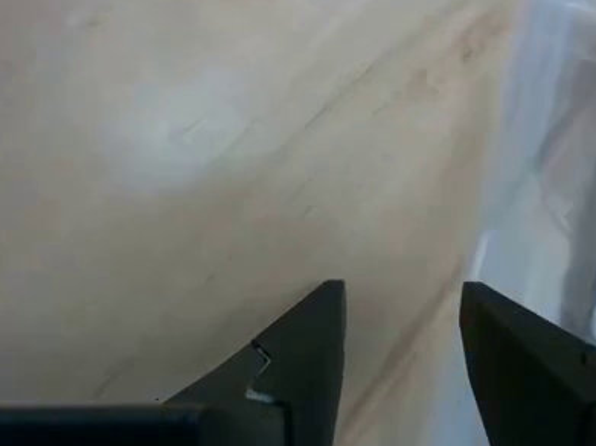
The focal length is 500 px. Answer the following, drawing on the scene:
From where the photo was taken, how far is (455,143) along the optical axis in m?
0.114

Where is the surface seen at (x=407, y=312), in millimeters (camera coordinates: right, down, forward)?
(27, 22, 119)

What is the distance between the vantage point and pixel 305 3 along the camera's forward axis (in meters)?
0.089

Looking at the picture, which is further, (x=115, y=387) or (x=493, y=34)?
(x=493, y=34)

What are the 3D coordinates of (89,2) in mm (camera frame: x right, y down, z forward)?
(-30, -32, 75)

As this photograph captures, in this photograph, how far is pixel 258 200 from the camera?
9.4cm

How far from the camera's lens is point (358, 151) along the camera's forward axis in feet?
0.334

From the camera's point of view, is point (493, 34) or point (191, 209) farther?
point (493, 34)

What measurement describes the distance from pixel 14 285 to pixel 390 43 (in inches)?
3.13

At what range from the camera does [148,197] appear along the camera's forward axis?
0.085 meters

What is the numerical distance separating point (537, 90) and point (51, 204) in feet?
0.380

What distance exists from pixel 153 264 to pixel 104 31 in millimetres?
38

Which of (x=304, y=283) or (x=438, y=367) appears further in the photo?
(x=438, y=367)

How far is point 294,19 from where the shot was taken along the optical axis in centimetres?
8.9

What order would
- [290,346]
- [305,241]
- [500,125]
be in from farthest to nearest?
[500,125] > [305,241] > [290,346]

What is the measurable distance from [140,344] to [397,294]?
0.187 ft

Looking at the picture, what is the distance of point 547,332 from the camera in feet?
0.246

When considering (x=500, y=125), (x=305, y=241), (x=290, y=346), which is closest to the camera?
(x=290, y=346)

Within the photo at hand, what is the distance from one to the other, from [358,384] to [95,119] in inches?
3.14

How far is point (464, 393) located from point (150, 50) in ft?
0.388

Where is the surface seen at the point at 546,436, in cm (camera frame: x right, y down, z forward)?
(3.4, 3.0, 6.4)

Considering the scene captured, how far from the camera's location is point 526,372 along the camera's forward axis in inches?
2.75

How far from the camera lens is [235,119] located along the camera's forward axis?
0.089 m
